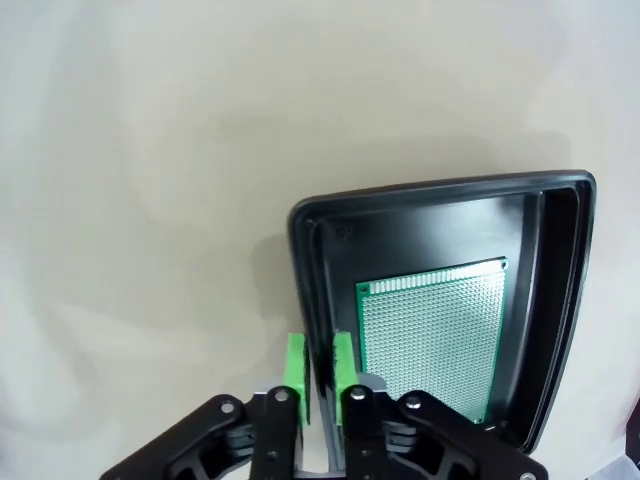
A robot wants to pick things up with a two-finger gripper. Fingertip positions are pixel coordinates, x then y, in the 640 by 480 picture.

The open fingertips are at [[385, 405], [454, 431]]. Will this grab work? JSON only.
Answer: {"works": false, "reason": "misses"}

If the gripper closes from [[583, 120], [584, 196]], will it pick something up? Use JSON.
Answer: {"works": false, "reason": "misses"}

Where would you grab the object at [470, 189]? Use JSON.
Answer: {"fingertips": [[488, 130], [496, 219]]}

